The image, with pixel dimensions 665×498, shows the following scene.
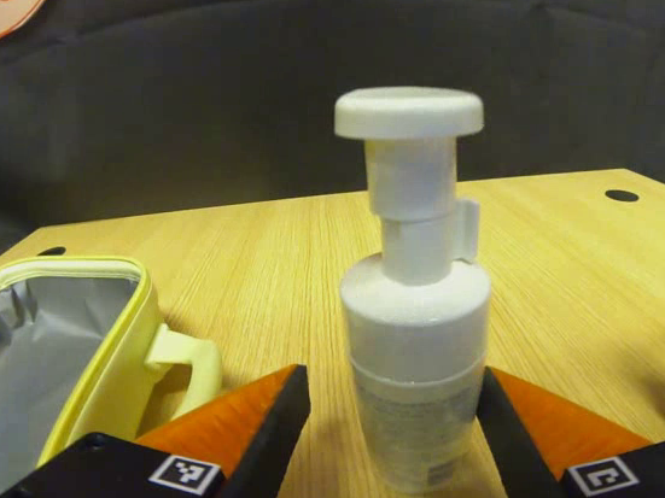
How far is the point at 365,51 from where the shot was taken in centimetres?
44.9

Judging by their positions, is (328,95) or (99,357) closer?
(99,357)

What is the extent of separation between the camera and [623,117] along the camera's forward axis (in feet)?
1.672

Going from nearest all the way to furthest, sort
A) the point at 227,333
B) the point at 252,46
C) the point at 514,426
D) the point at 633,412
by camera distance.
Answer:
the point at 514,426 < the point at 633,412 < the point at 227,333 < the point at 252,46

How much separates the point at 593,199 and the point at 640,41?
36.8 cm

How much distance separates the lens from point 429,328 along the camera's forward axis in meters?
0.094

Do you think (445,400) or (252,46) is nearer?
(445,400)

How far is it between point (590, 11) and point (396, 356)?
0.658 metres

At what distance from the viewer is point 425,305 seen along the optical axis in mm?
95

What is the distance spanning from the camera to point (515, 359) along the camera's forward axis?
0.759 ft

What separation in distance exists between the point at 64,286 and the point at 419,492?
1.087 feet

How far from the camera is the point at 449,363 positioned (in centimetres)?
10.1

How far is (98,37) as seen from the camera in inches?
15.75

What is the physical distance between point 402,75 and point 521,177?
0.274m

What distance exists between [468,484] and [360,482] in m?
0.055

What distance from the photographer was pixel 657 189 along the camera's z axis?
0.462 meters

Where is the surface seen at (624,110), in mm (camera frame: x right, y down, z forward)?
(516, -277, 501)

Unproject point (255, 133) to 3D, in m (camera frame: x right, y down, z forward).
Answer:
(-0.115, -0.185, 0.525)

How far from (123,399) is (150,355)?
4.3 cm

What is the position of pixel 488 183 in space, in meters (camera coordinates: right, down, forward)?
(0.240, -0.114, 0.554)

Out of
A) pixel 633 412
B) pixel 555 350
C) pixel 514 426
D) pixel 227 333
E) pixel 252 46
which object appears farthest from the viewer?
pixel 252 46

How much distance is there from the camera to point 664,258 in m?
0.297

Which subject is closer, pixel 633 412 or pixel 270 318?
pixel 633 412
